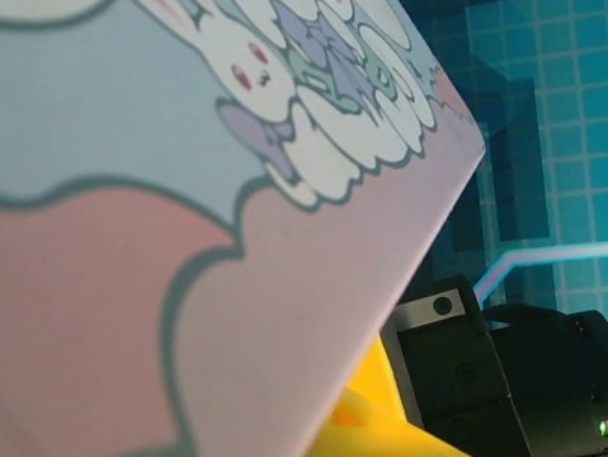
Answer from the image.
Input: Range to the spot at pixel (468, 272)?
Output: 0.677 m
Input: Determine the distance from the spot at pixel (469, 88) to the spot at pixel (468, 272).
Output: 0.205 m
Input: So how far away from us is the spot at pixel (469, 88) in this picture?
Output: 0.658 m
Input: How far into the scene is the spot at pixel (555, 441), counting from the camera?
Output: 0.230 m
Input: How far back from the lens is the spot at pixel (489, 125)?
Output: 0.659 m
